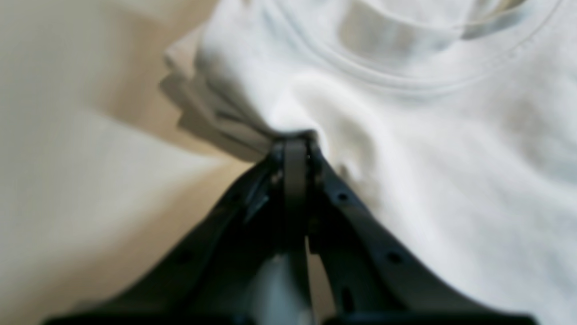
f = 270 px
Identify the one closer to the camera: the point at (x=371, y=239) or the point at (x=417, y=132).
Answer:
point at (x=371, y=239)
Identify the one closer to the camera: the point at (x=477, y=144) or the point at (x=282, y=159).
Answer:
point at (x=282, y=159)
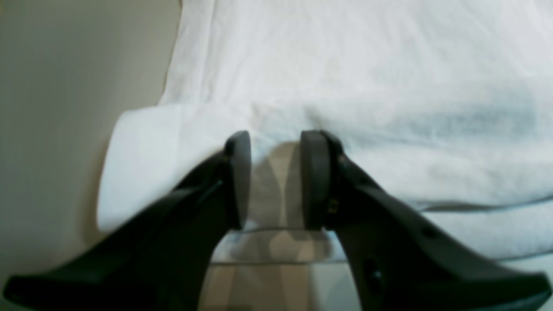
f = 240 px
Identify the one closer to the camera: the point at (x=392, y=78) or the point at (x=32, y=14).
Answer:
point at (x=392, y=78)
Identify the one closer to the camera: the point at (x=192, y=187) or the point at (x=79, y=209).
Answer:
point at (x=192, y=187)
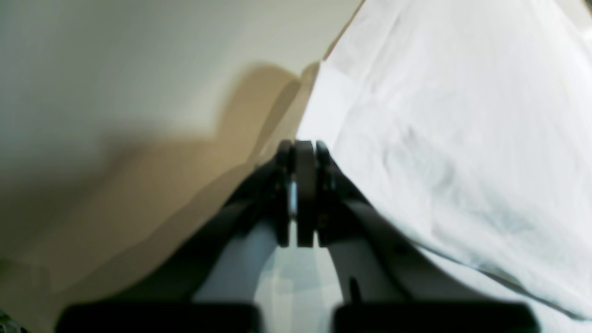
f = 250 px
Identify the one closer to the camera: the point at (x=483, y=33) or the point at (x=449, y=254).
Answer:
point at (x=449, y=254)
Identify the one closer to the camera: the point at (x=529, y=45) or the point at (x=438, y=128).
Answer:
point at (x=438, y=128)
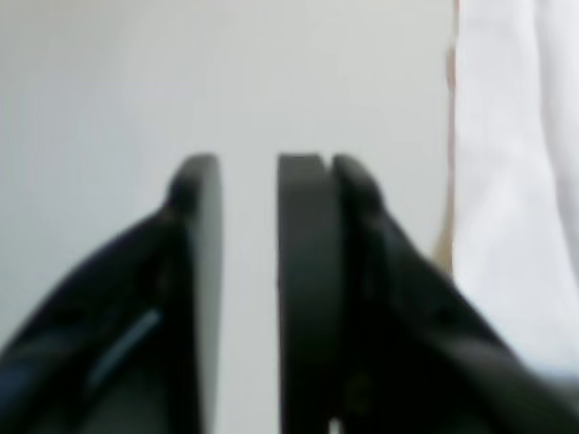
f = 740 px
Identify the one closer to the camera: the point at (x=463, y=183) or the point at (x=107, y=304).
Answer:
point at (x=107, y=304)
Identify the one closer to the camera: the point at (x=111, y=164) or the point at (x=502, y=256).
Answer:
point at (x=502, y=256)
